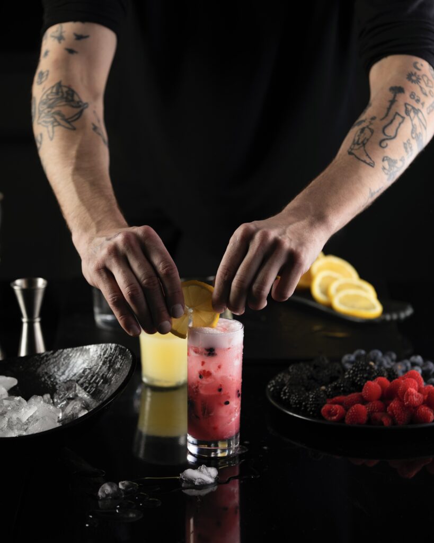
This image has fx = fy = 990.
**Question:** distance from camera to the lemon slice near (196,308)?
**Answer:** 106 centimeters.

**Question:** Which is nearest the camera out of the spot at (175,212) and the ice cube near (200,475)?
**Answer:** The ice cube near (200,475).

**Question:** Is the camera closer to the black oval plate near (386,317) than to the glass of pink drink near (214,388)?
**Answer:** No.

